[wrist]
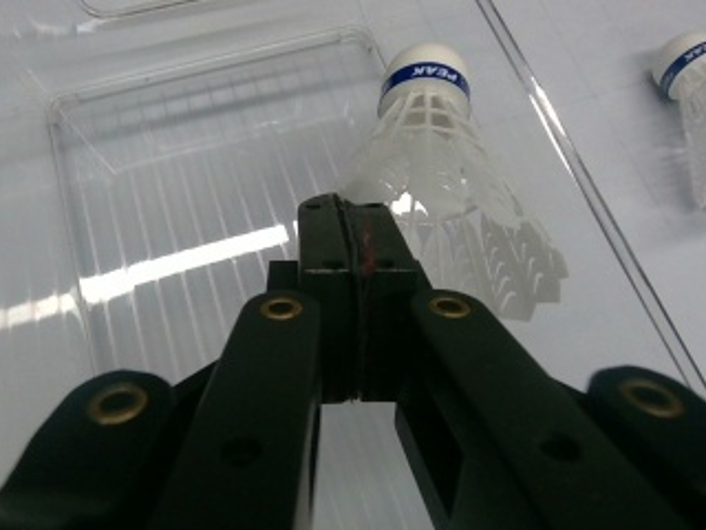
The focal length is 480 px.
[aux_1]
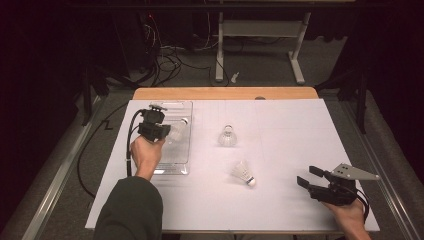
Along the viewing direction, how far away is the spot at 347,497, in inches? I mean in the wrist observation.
In camera coordinates, the spot at 347,497 has a depth of 6.5 inches.
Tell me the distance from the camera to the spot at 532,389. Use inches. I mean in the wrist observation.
The camera sees the spot at 532,389 at a depth of 2.5 inches.
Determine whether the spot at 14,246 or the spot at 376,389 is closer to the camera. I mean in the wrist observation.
Between the spot at 14,246 and the spot at 376,389, the lens is nearest to the spot at 376,389.
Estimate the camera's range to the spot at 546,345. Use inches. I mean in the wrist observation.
In camera coordinates, the spot at 546,345 has a depth of 7.6 inches.
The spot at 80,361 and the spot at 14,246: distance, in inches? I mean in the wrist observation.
Between the spot at 80,361 and the spot at 14,246, the distance is 2.2 inches.
